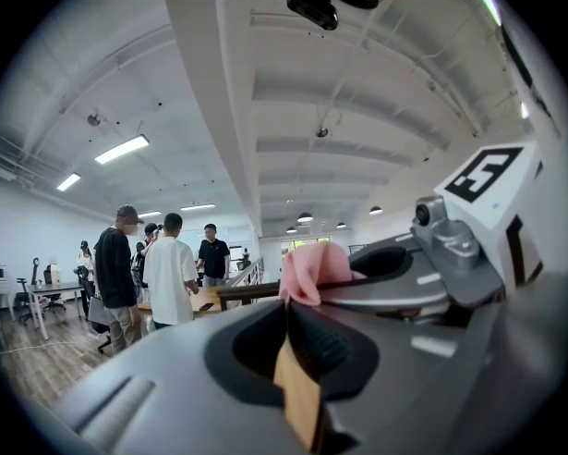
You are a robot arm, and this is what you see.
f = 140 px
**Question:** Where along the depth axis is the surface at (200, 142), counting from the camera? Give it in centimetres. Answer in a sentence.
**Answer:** The camera sees the surface at (200, 142) at a depth of 274.1 centimetres.

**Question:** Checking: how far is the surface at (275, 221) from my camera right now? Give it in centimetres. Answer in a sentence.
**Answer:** The camera is separated from the surface at (275, 221) by 709.3 centimetres.

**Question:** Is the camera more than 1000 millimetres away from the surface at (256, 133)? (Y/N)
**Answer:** Y

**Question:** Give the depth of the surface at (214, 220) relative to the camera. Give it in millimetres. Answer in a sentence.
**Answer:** The camera is separated from the surface at (214, 220) by 5523 millimetres.

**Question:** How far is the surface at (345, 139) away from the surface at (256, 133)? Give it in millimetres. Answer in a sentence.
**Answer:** The actual distance between the surface at (345, 139) and the surface at (256, 133) is close to 2363 millimetres.

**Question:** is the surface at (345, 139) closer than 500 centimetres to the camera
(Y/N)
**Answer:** Y

